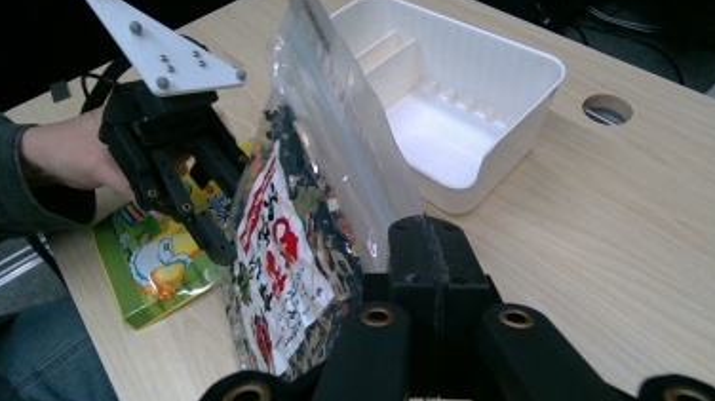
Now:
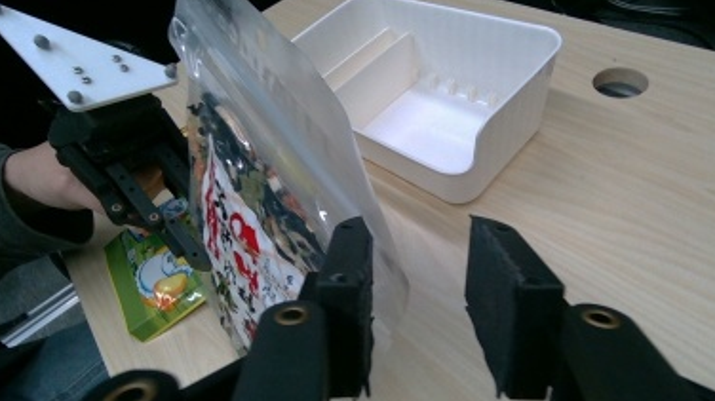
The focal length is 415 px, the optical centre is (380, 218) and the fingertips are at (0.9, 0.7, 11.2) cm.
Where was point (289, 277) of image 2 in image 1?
[319, 289]
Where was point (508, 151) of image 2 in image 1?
[506, 167]
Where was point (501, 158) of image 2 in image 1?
[498, 174]
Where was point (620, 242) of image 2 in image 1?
[599, 262]
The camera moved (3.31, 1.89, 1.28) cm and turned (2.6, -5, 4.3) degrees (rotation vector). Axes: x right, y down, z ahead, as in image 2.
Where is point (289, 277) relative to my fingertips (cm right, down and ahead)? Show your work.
Same point in image 1: (319, 289)
Lens distortion: small
Without the rotation = (319, 289) rotated by (-2.6, 5, -4.3) degrees = (361, 311)
Parallax in x = 361 - 289 = 72 px
Pixels from centre = 361 - 380 = -19 px
Depth = (focal length * move right - pixels from centre * move ahead) / parallax = (415 * 3.31 - (-19) * 1.28) / 72 = (1373.65 - (-24.32)) / 72 = 1397.97 / 72 = 19.4 cm
Right of the camera = (x - centre x) * depth / focal length = (289 - 380) * 19.4 / 415 = -4.3 cm
Down from the camera = (y - centre y) * depth / focal length = (277 - 218) * 19.4 / 415 = 2.8 cm
Offset = (right, down, depth) - fingertips = (-4.3, 2.8, 19.4) - (0.9, 0.7, 11.2) = (-5.2, 2.1, 8.2) cm
Is that point where the fingertips would close? no
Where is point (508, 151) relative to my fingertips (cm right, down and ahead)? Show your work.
Same point in image 1: (506, 167)
Lens distortion: small
Without the rotation = (506, 167) rotated by (-2.6, 5, -4.3) degrees = (542, 174)
Parallax in x = 542 - 508 = 34 px
Pixels from centre = 542 - 380 = 162 px
Depth = (focal length * move right - pixels from centre * move ahead) / parallax = (415 * 3.31 - 162 * 1.28) / 34 = (1373.65 - 207.36) / 34 = 1166.29 / 34 = 34.3 cm
Right of the camera = (x - centre x) * depth / focal length = (508 - 380) * 34.3 / 415 = 10.6 cm
Down from the camera = (y - centre y) * depth / focal length = (151 - 218) * 34.3 / 415 = -5.5 cm
Offset = (right, down, depth) - fingertips = (10.6, -5.5, 34.3) - (0.9, 0.7, 11.2) = (9.7, -6.2, 23.1) cm
Is that point where the fingertips would close? no
